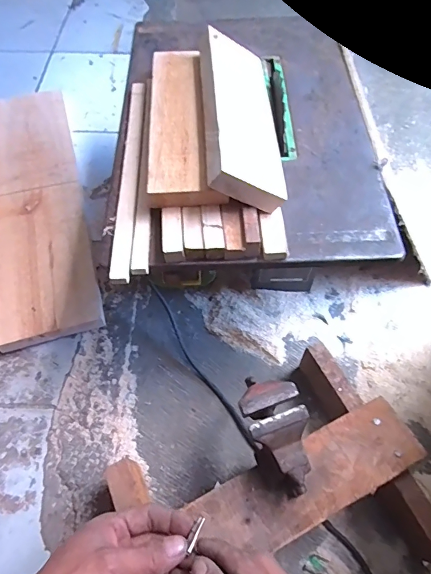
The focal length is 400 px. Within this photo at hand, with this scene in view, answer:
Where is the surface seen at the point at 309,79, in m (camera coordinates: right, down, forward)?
(0.136, -0.302, 0.589)

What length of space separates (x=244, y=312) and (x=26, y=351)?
1.138 feet

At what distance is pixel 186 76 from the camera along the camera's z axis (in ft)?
1.721

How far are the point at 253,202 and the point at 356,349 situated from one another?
0.328 meters

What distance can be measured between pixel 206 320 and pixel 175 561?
382 mm

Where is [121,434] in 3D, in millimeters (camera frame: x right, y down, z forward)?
(-135, 211, 578)

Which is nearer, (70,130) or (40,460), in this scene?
(40,460)

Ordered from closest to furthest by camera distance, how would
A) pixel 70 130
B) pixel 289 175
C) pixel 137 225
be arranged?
pixel 137 225
pixel 289 175
pixel 70 130

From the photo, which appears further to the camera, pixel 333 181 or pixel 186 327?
pixel 186 327

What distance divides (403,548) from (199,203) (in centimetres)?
48.6

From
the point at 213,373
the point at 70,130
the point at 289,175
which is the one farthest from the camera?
the point at 70,130

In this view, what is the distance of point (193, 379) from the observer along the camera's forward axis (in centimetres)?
62.3

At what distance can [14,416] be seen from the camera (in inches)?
22.72

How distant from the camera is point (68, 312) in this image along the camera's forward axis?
62.4 centimetres

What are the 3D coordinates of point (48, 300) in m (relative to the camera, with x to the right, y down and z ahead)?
(-0.263, 0.021, 0.636)

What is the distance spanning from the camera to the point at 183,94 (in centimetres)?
50.9

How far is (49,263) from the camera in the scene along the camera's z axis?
2.216ft

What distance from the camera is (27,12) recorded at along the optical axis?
1.123 meters

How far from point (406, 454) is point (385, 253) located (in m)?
0.228

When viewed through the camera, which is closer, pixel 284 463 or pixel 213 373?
pixel 284 463

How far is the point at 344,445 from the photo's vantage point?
1.523 ft

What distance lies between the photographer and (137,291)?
2.291 feet

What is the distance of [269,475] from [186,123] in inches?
16.39
